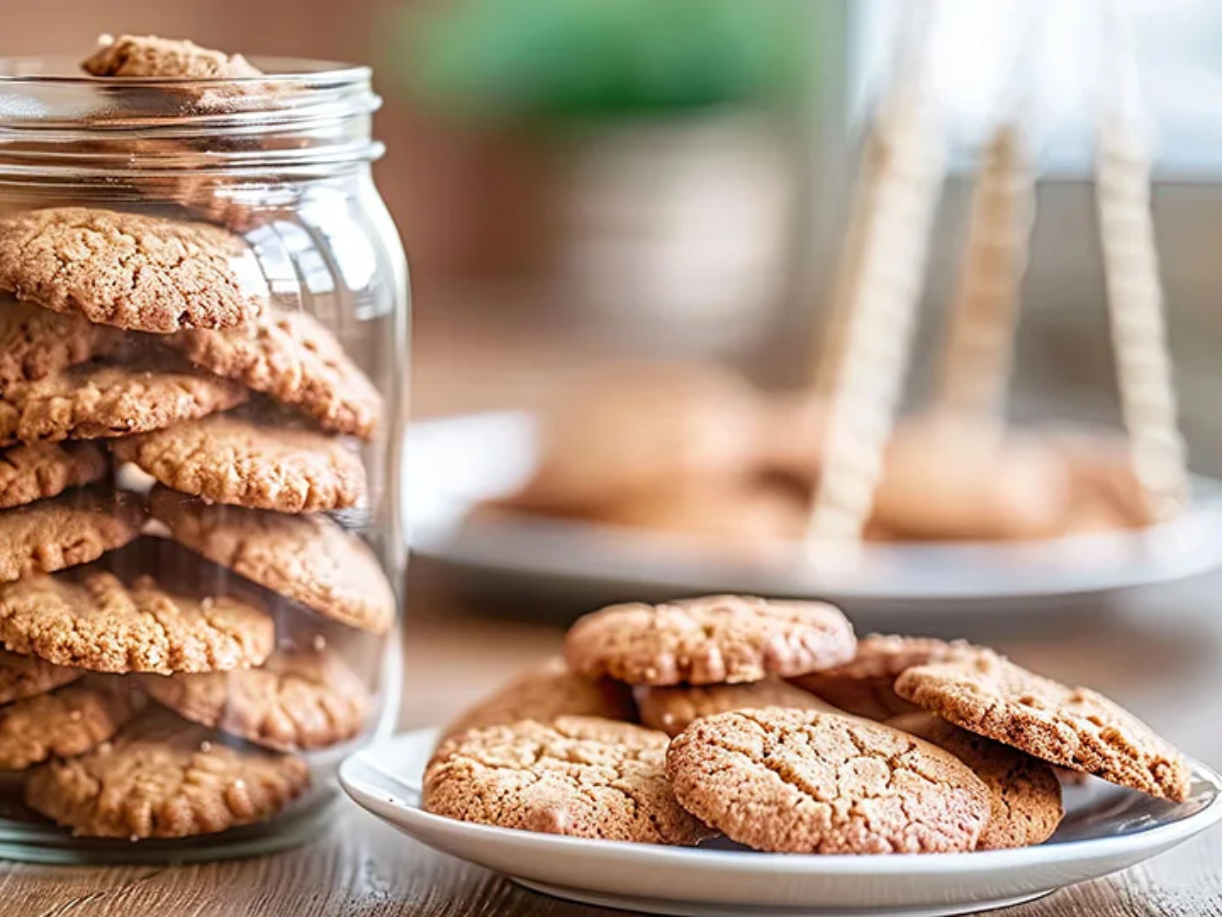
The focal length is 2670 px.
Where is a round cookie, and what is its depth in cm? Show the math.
Location: (825, 783)
Opposite edges: (669, 759), (988, 810)
Apparent span = sqrt((988 - 669)^2 + (810 - 759)^2) = 323 px
True span: about 5.9 cm
Depth = focal length * true span / apparent span = 2670 * 5.9 / 323 = 48.8 cm
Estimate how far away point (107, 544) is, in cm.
52.4
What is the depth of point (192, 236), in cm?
52.3
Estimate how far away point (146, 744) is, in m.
0.54
